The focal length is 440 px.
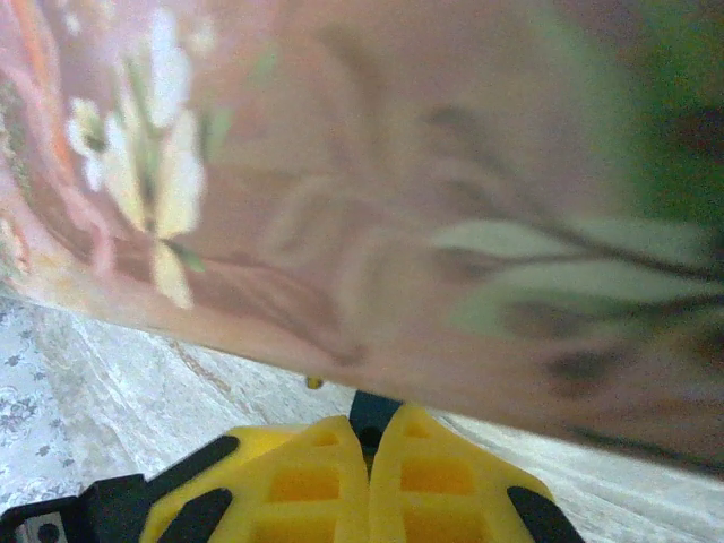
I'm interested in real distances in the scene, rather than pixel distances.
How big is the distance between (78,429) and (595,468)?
0.49m

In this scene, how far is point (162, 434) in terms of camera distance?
0.30 meters

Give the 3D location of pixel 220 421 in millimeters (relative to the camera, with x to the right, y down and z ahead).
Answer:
(-80, 83, 244)

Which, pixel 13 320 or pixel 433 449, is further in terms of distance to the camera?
pixel 13 320

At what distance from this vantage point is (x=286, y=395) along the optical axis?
19.6cm

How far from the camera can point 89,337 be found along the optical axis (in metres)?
0.35

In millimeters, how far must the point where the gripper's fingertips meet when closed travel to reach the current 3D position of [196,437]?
214

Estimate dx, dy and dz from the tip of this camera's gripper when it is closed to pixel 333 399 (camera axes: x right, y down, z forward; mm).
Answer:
(-13, 16, 83)

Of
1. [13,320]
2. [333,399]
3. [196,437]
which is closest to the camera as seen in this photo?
[333,399]

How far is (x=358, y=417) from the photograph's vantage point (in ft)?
0.29

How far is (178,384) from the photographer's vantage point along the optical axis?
0.27 metres

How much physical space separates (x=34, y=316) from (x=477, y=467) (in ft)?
1.67

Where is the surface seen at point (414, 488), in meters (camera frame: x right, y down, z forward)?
(0.008, 0.036, 0.073)

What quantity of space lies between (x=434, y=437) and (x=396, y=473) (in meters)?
0.01

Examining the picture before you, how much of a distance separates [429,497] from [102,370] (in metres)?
0.36

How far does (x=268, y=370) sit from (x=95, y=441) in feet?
1.06

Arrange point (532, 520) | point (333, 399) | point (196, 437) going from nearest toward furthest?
point (532, 520) < point (333, 399) < point (196, 437)

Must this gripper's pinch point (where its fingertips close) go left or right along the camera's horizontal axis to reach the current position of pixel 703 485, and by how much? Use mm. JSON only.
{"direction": "right", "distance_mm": 76}

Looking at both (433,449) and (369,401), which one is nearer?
(433,449)

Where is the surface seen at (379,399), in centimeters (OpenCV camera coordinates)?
(0.3, 2.8, 9.5)

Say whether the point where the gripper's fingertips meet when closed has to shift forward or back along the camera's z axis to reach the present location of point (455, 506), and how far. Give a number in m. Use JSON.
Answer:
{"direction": "back", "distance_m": 0.034}

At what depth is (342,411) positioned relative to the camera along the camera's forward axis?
0.572 ft

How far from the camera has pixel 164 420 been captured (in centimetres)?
29.5

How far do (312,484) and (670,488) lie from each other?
8.9 cm

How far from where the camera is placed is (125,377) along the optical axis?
0.32 m

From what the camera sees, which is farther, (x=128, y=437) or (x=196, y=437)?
(x=128, y=437)

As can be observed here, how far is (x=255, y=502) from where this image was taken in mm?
61
